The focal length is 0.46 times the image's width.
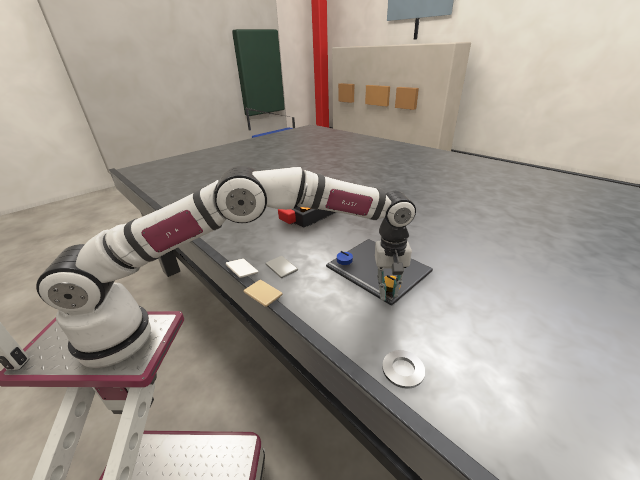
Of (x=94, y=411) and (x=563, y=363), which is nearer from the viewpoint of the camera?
(x=563, y=363)

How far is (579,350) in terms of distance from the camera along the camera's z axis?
70.5 cm

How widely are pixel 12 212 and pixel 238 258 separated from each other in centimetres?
401.0

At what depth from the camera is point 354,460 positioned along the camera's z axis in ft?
4.204

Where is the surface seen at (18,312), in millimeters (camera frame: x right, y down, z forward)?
(-2048, 492, 2101)

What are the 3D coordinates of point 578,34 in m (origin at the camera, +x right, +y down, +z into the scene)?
(2.690, -2.138, 3.219)

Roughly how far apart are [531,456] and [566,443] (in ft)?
0.244

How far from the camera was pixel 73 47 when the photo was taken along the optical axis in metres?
3.193

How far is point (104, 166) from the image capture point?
12.855ft

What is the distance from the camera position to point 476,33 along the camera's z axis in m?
3.860

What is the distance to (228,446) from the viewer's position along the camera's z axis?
3.684 ft

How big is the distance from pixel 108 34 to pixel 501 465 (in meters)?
4.628

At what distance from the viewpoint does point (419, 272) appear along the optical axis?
0.943m

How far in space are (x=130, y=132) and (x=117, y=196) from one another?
0.805m

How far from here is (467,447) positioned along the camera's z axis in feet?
1.787

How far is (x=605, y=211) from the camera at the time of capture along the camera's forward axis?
125.8 centimetres

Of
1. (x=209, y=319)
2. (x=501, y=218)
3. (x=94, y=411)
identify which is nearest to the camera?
(x=501, y=218)

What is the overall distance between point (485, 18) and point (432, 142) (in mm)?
1505

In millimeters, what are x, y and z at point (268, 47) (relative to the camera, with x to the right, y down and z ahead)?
(-748, -2797, 4495)

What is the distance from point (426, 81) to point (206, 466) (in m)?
4.378

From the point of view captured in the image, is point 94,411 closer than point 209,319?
Yes

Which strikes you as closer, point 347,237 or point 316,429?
point 347,237

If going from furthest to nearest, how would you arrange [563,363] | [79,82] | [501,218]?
[79,82] > [501,218] > [563,363]
